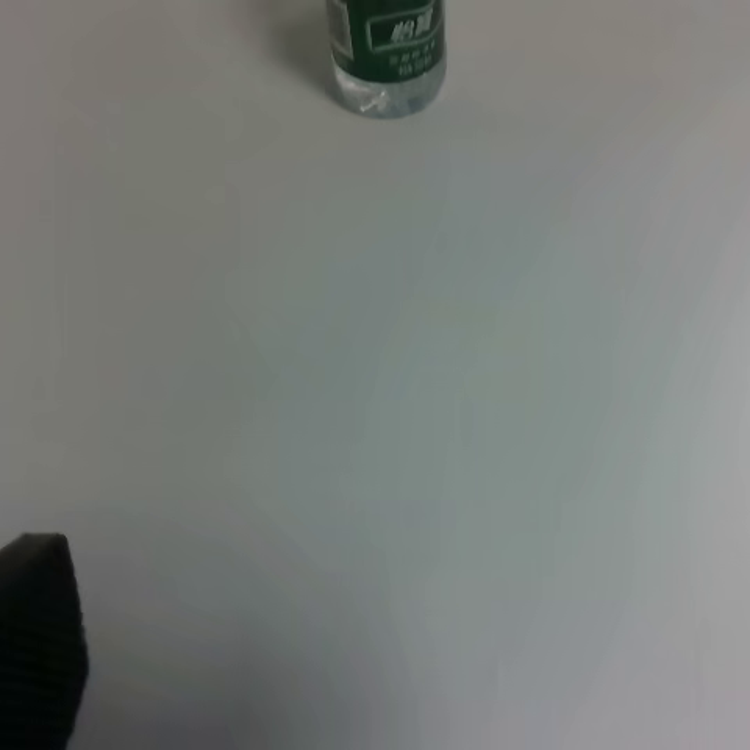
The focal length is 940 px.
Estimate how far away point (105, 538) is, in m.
0.353
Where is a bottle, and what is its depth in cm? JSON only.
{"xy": [383, 55], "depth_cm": 45.9}
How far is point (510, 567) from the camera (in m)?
0.343
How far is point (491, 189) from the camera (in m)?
0.457
